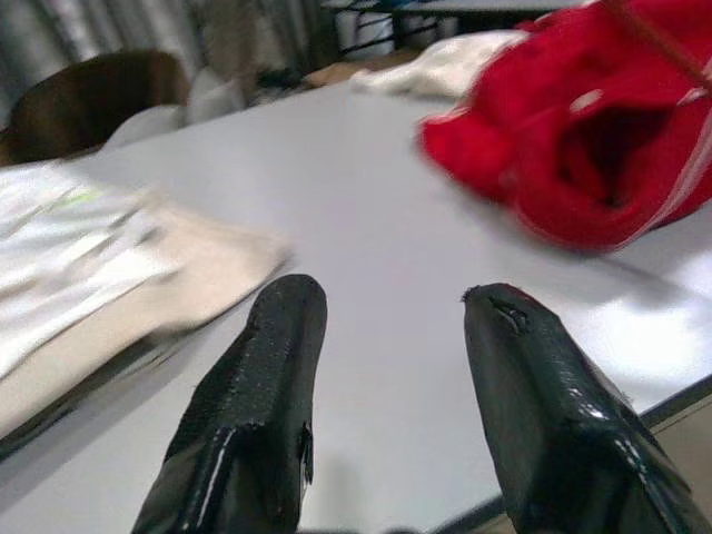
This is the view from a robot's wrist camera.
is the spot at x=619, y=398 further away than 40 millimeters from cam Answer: Yes
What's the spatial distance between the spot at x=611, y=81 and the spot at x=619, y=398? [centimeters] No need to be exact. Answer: Around 29 centimeters.
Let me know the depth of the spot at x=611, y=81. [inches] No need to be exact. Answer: The spot at x=611, y=81 sits about 11 inches away.
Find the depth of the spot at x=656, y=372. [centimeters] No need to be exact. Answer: That's 21 centimeters.
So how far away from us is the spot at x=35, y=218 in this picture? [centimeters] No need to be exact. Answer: Looks like 34 centimeters.
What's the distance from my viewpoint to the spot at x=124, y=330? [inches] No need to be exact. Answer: About 11 inches.
